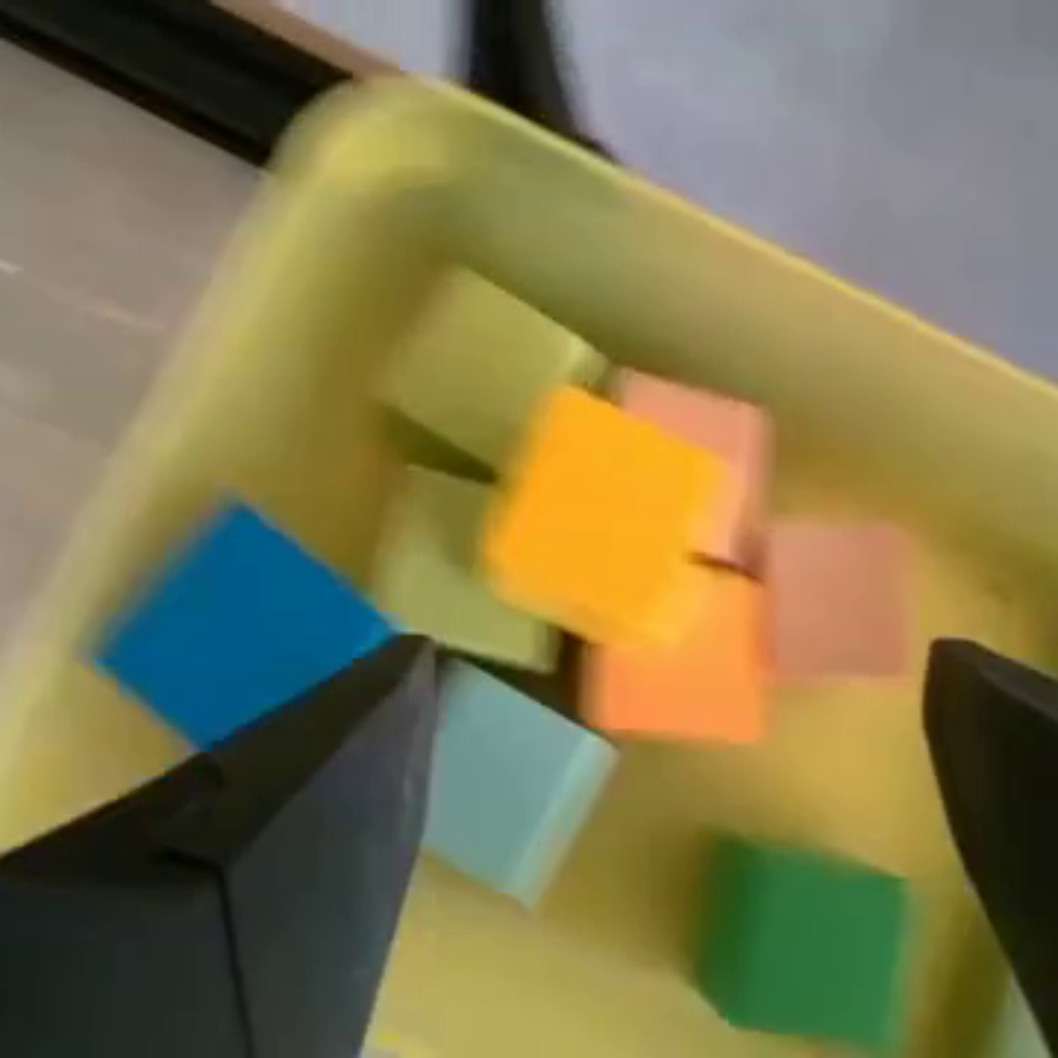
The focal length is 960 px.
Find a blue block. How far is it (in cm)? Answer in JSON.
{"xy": [251, 621], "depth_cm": 13.1}
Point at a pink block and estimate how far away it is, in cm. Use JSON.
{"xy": [833, 559], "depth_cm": 17.4}
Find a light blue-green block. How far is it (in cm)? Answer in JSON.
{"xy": [518, 765], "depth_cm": 15.8}
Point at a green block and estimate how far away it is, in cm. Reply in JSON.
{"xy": [806, 912], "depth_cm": 17.0}
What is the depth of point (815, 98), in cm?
120.5
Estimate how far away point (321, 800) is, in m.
0.072
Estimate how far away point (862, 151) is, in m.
1.205
